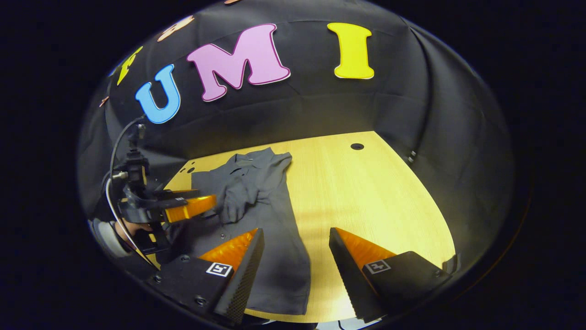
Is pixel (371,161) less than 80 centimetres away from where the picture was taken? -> Yes.
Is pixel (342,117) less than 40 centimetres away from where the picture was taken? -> No.
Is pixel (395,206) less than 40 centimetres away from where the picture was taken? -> Yes.
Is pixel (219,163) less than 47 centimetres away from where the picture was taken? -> No.
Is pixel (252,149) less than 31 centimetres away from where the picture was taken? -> No.
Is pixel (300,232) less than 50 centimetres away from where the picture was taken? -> Yes.
